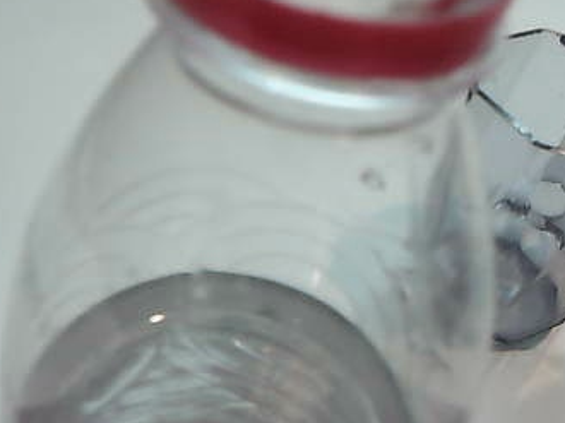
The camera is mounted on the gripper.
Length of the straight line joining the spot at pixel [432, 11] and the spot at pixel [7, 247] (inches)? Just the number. 12.5
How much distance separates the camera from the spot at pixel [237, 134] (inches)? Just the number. 15.0
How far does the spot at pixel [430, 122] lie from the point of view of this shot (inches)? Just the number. 16.3
